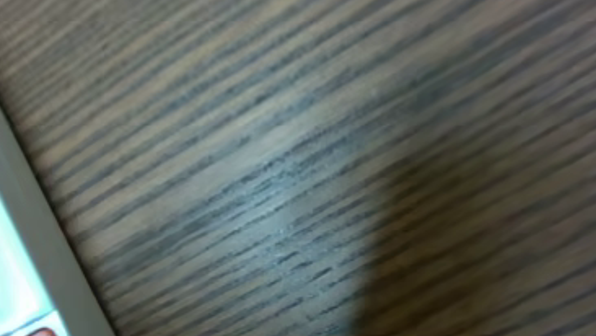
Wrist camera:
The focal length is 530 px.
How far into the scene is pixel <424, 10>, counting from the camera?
about 11.5 cm

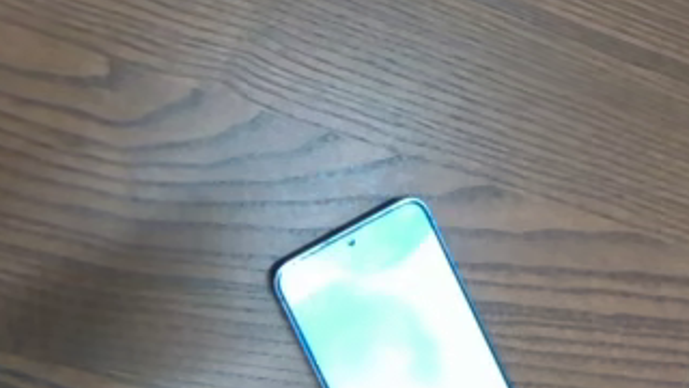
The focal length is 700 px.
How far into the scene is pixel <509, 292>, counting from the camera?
about 33.2 cm

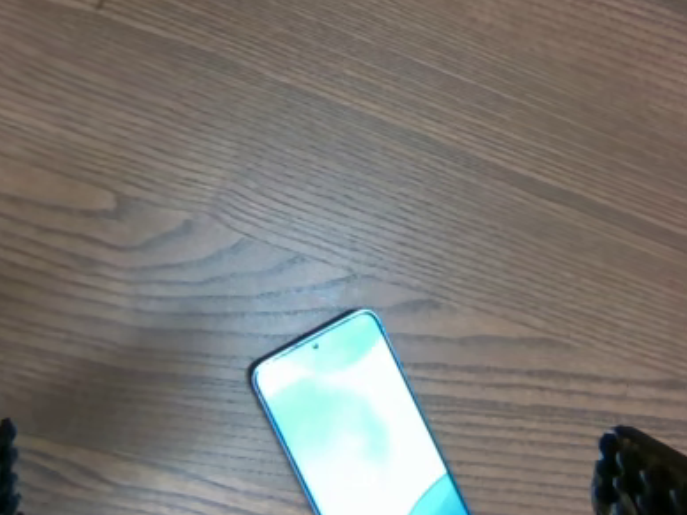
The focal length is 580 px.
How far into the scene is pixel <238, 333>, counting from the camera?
about 29.4 cm

